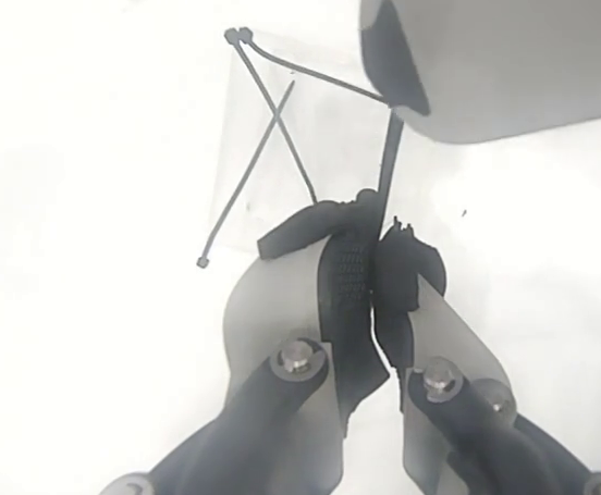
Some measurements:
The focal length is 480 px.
- Tell me which of point (262, 473) and point (489, 257) is more distant from the lens.
- Point (489, 257)
- what depth is point (266, 169) at
- Around 0.254 meters
- Is point (547, 249) further back in the scene than point (92, 165)?
- No
- Is the gap between the camera and point (555, 372) smaller than 0.4 meters?
- Yes
- Estimate depth: point (139, 360).
- Around 0.305 meters
- Using depth, how far is point (262, 473) from point (92, 165)?
- Around 0.237 meters
